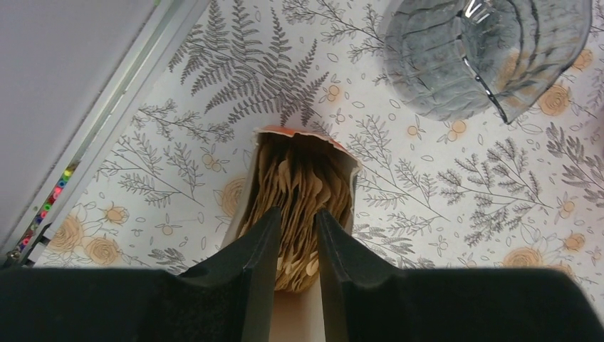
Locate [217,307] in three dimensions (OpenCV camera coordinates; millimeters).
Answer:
(-13, 21, 48)

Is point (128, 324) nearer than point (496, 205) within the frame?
Yes

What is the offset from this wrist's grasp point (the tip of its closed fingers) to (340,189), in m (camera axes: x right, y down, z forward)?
(0.020, -0.011, 0.001)

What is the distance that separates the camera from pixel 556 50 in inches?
7.28

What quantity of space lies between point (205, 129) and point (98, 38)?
0.144 meters

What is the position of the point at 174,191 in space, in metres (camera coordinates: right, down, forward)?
(-0.115, 0.015, 0.273)

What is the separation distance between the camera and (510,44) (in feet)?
0.842

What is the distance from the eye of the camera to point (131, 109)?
26.1 centimetres

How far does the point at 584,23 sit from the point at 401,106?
12.3 cm

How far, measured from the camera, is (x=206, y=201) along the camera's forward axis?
27.6 centimetres

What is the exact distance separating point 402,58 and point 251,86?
0.123 meters

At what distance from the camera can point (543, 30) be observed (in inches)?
7.88

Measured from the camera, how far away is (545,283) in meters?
0.033

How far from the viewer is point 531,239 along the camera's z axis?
11.65 inches

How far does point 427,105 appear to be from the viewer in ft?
0.788

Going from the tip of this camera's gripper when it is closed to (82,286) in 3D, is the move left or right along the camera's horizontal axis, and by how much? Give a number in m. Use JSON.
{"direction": "left", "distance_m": 0.021}

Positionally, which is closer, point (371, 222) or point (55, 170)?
point (371, 222)

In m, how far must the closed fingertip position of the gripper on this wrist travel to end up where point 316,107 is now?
0.138

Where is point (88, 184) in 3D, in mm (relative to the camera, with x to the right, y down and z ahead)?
(-191, 9, 270)

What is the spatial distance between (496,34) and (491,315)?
29.8 cm

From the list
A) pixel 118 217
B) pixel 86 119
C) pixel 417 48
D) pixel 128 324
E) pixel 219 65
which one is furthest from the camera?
pixel 86 119

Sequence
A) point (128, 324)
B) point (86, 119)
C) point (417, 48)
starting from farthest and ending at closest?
point (86, 119) → point (417, 48) → point (128, 324)

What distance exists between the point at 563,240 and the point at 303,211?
297 millimetres

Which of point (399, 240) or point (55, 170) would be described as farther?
point (55, 170)

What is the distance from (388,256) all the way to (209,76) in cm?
23.0

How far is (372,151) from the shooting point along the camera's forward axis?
0.273 meters

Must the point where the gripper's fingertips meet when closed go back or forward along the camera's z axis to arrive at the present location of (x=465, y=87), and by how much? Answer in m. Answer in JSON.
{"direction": "forward", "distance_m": 0.042}
